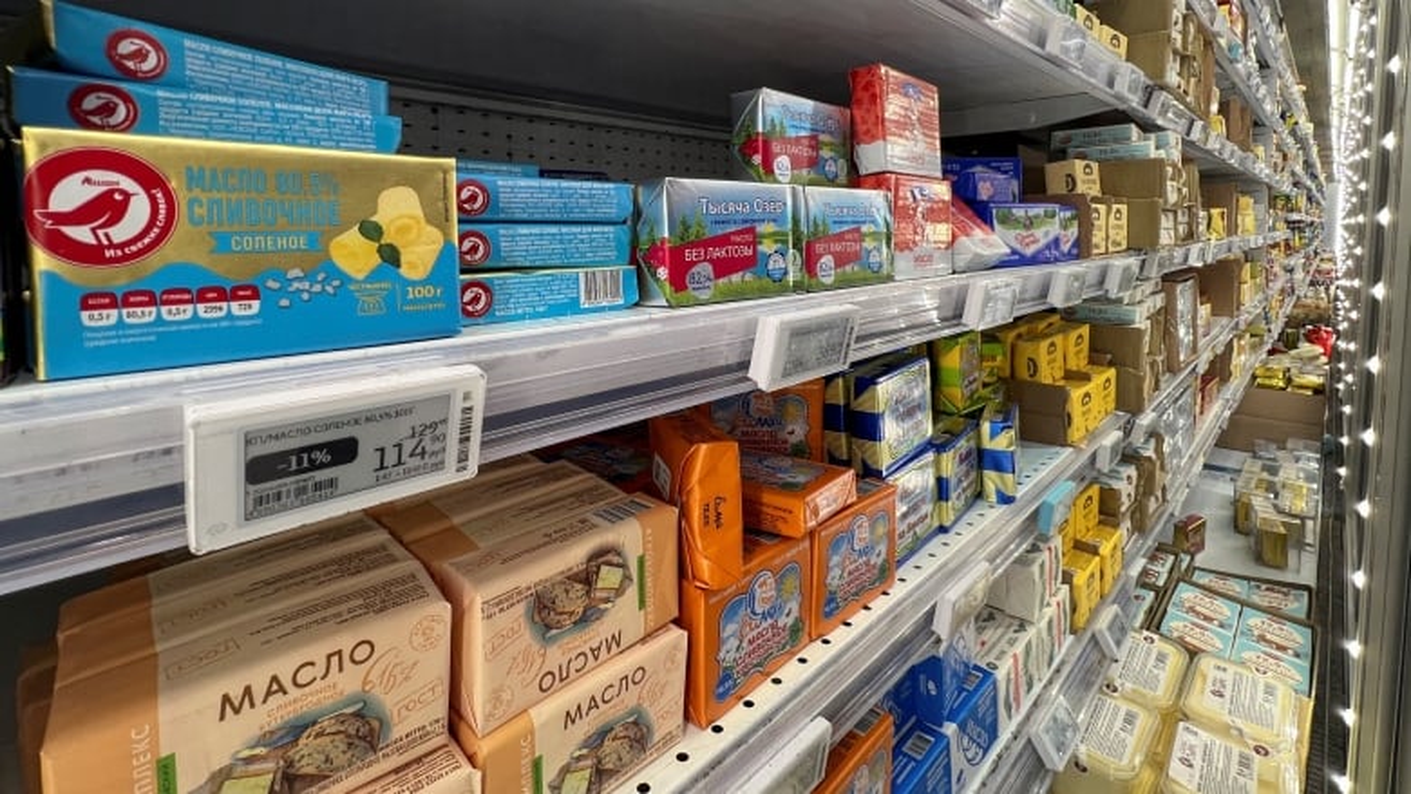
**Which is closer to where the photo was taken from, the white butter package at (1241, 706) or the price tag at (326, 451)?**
price tag

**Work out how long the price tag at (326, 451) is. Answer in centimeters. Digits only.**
7.3

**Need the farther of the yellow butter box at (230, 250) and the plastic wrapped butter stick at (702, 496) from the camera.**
plastic wrapped butter stick

